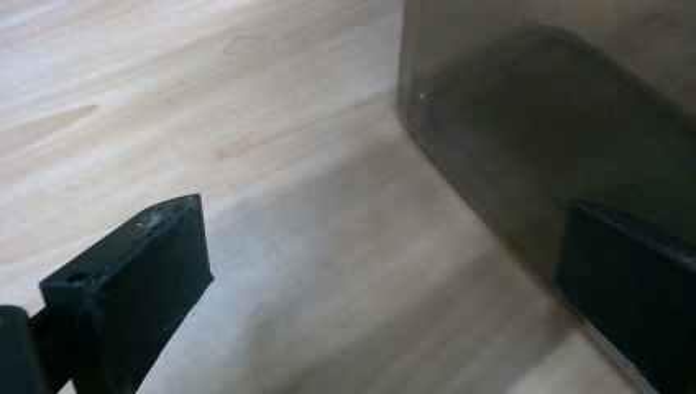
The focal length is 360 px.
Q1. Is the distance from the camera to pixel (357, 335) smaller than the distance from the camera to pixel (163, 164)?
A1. yes

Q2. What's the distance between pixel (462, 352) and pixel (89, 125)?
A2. 177 mm

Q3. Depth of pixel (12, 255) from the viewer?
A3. 127 mm

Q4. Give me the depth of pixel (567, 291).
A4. 85 mm

